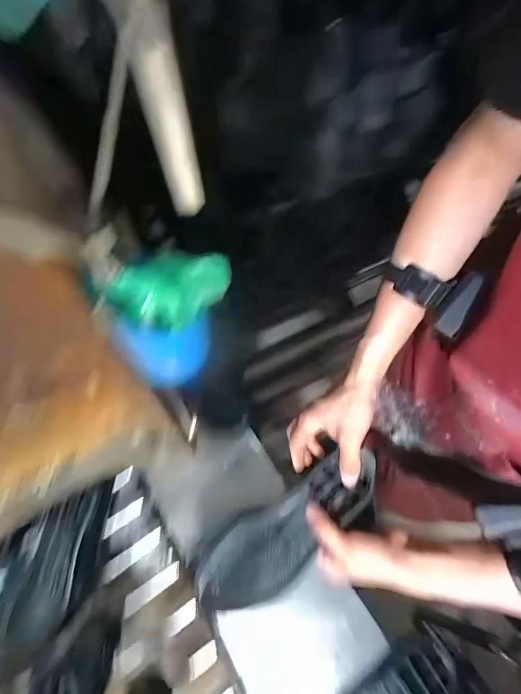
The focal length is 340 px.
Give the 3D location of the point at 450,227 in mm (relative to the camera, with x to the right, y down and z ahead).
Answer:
(210, -132, 371)

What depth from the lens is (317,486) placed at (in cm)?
47.4

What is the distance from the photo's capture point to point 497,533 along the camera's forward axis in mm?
368

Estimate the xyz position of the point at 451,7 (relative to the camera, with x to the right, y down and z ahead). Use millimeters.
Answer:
(410, -728, 720)

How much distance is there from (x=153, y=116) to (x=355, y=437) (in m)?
0.422

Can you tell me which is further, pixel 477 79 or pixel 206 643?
pixel 206 643

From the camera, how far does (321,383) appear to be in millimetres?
1494

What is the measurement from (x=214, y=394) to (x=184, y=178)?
99.0 centimetres

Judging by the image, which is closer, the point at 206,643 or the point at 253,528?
the point at 253,528

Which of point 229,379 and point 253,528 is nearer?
point 253,528

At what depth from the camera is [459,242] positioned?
1.250 ft

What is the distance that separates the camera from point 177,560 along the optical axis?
0.644 metres

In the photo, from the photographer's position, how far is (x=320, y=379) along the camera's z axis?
1489 mm

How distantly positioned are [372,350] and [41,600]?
25.31 inches

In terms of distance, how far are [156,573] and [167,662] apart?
0.129m

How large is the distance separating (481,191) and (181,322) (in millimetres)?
331

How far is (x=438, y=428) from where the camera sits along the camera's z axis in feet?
1.677

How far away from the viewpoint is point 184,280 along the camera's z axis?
25.0 centimetres

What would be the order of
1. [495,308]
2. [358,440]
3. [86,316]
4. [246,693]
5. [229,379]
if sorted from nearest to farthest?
[86,316]
[495,308]
[358,440]
[246,693]
[229,379]

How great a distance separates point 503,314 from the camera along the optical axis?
34.0 centimetres

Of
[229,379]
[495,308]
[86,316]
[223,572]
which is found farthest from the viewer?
[229,379]

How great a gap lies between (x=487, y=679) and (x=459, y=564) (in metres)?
0.690

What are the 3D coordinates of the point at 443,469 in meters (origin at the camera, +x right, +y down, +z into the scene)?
(0.353, 0.238, 0.649)
